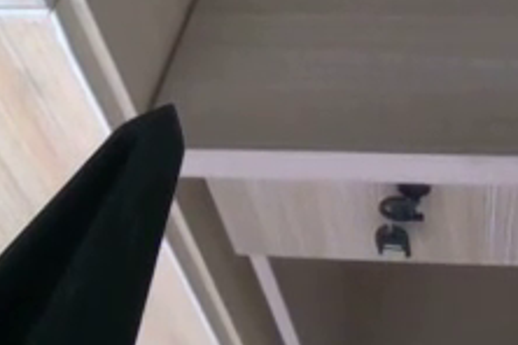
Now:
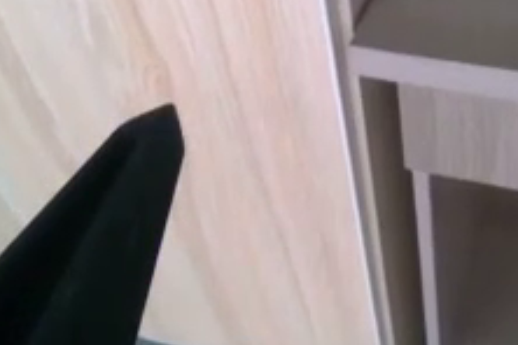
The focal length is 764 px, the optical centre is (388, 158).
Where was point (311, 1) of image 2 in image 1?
[83, 108]
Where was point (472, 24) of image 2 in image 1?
[270, 103]
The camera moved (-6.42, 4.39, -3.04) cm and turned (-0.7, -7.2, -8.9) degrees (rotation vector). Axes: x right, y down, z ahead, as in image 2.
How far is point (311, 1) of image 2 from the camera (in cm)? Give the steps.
Match in image 1: (83, 108)
Lens distortion: small
Without the rotation = (83, 108) rotated by (0.7, 7.2, 8.9) degrees = (200, 63)
Parallax in x = 200 - 311 = -111 px
Pixels from centre = 200 - 388 = -188 px
Depth = (focal length * move right - pixels from centre * move ahead) / parallax = (764 * (-6.42) - (-188) * (-3.04)) / (-111) = (-4904.88 - 571.52) / (-111) = -5476.4 / (-111) = 49.3 cm
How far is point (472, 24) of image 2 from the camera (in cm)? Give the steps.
Match in image 1: (270, 103)
Lens distortion: small
Without the rotation = (270, 103) rotated by (0.7, 7.2, 8.9) degrees = (377, 84)
Parallax in x = 377 - 472 = -95 px
Pixels from centre = 377 - 388 = -11 px
Depth = (focal length * move right - pixels from centre * move ahead) / parallax = (764 * (-6.42) - (-11) * (-3.04)) / (-95) = (-4904.88 - 33.44) / (-95) = -4938.32 / (-95) = 52.0 cm
